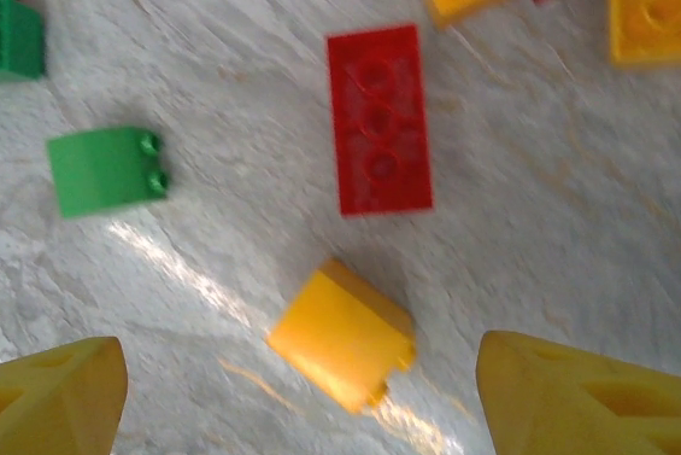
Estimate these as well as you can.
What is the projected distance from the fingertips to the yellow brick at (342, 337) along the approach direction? ~4.7 cm
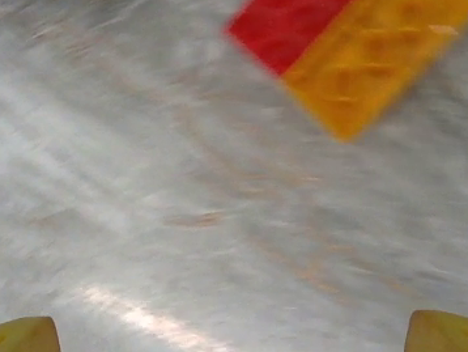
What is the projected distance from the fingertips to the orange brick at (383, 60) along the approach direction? ~10.2 cm
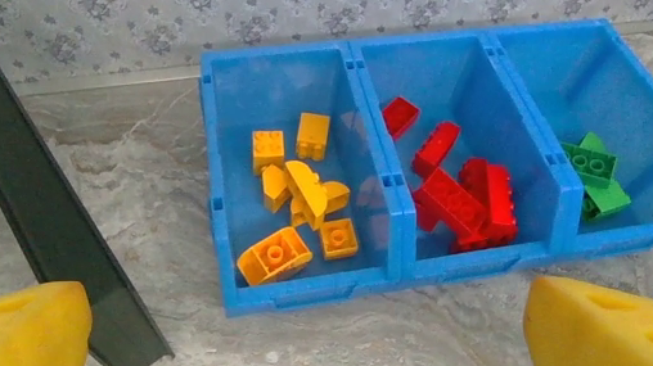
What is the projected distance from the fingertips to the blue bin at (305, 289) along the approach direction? ~25.3 cm
